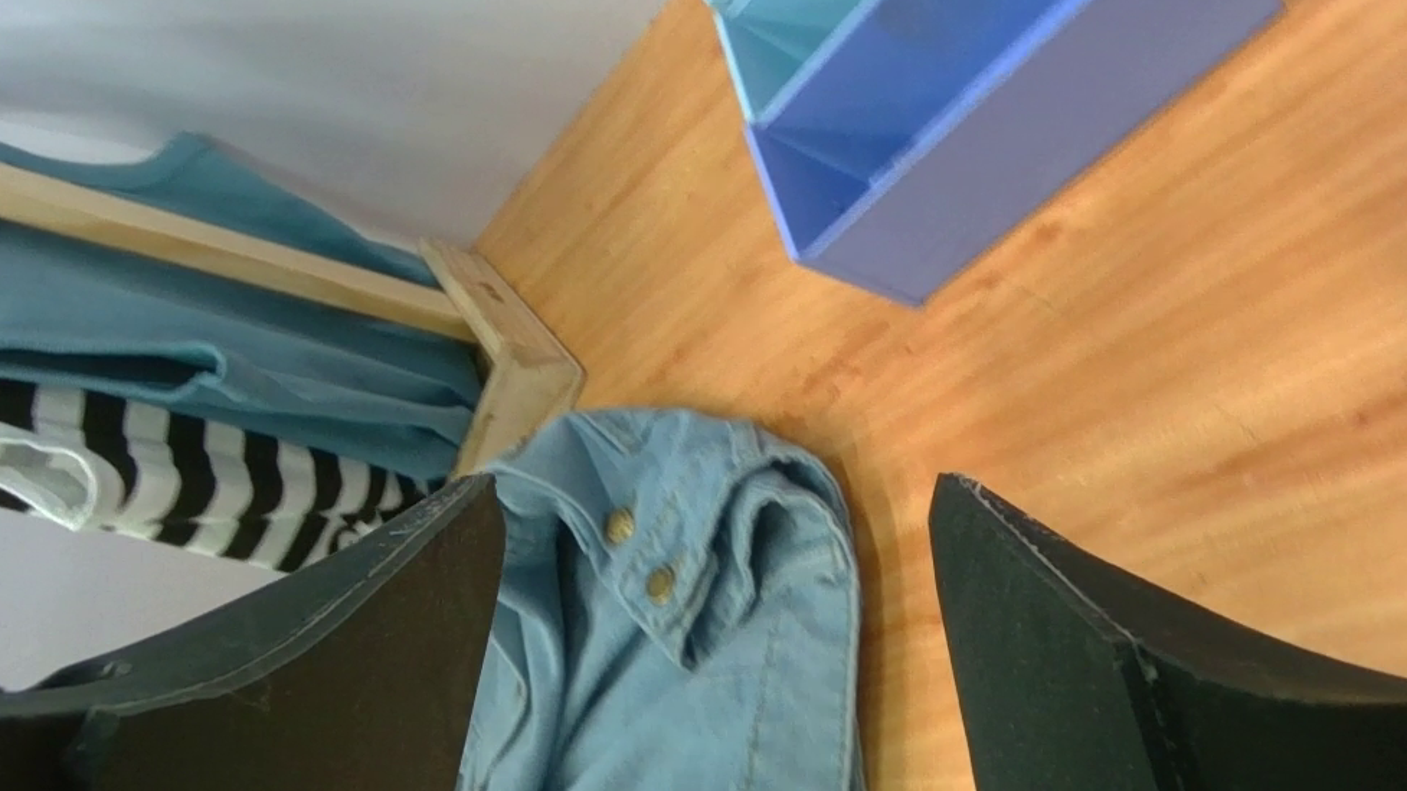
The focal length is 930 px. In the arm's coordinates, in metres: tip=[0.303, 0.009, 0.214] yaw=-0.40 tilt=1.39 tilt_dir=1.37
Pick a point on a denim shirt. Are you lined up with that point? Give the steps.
Denim shirt: pixel (660, 774)
Going straight down, the gripper lands at: (1243, 625)
Error right in the picture ≈ -0.248 m
Error up in the picture ≈ -0.034 m
Picture right, in the arm's axes = (cos(yaw), sin(yaw)) = (cos(-0.40), sin(-0.40)) = (0.921, -0.389)
Picture up, in the arm's axes = (-sin(yaw), cos(yaw)) = (0.389, 0.921)
Move = error right · picture right + error up · picture up = -0.248 · (0.921, -0.389) + (-0.034) · (0.389, 0.921) = (-0.242, 0.065) m
New position = tip + move = (0.303, 0.009) + (-0.242, 0.065) = (0.061, 0.074) m
Length of the move = √((-0.242)² + 0.065²) = 0.251 m
Lined up (within 0.02 m)? 0.251 ≥ 0.02, so no
